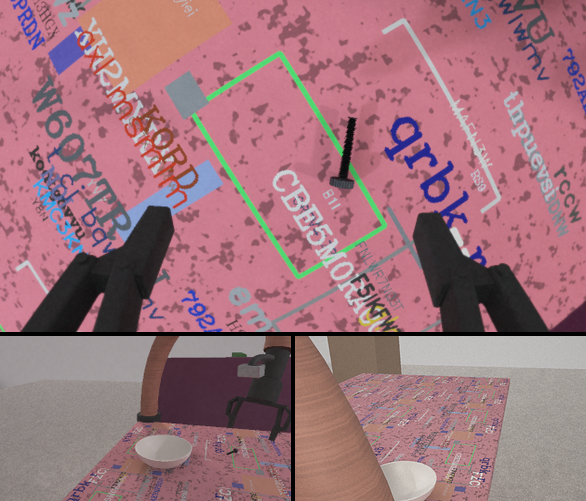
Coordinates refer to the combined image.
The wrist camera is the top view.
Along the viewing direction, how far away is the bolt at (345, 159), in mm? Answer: approx. 187 mm
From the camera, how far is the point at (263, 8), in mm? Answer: approx. 185 mm
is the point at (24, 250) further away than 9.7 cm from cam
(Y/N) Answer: Y
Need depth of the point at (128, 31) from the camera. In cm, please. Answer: approx. 18.6 cm
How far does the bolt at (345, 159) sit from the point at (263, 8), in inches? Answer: approx. 3.3 in
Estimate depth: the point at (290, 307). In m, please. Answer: approx. 0.206 m
